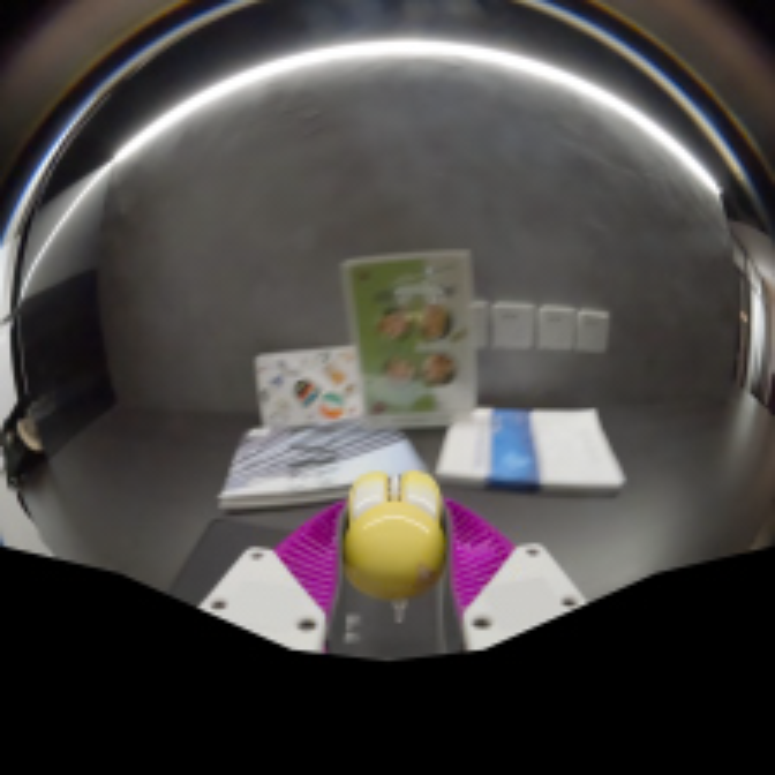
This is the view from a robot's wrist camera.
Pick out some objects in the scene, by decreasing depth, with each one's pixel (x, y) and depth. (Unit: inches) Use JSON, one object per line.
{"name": "white patterned card", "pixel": [302, 385], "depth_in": 23.6}
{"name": "white wall socket", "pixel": [513, 323], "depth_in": 22.2}
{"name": "white wall socket", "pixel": [479, 309], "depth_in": 22.1}
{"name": "white wall socket", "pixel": [558, 326], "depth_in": 22.0}
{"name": "white wall socket", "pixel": [593, 326], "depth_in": 21.6}
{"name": "green picture book", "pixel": [409, 313], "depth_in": 19.9}
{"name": "white book with blue band", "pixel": [493, 448], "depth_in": 18.2}
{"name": "striped book", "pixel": [306, 465], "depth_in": 18.0}

